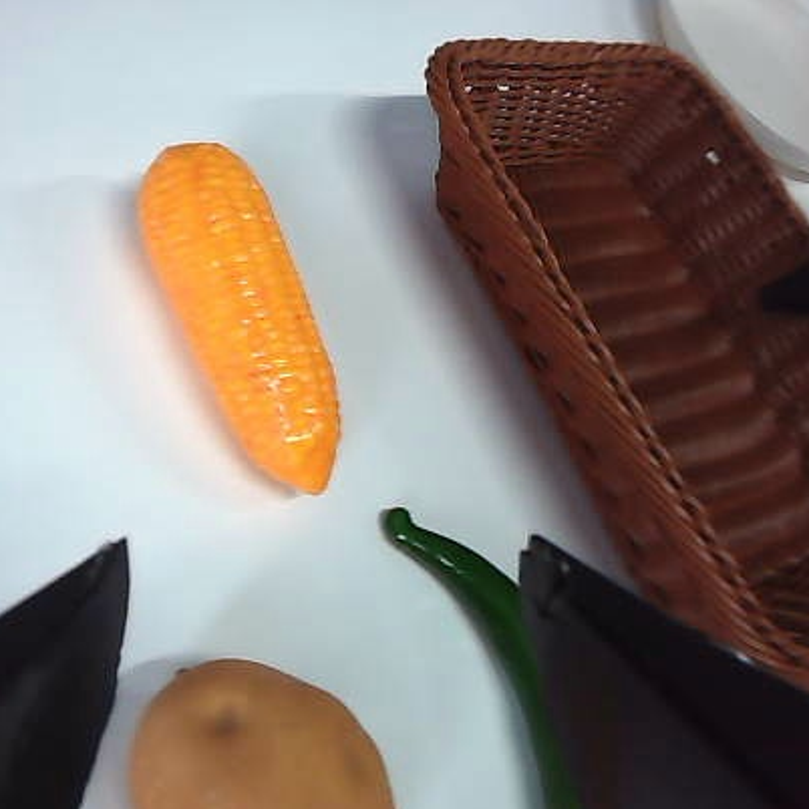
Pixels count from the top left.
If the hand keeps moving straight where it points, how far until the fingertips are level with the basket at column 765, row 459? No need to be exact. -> 26 cm
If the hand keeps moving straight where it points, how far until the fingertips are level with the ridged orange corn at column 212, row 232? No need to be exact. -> 20 cm
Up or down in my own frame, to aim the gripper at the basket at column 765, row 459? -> Down
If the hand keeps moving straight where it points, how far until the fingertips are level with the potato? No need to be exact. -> 5 cm
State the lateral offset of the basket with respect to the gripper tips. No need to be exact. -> Right by 20 cm
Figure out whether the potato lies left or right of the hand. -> Left
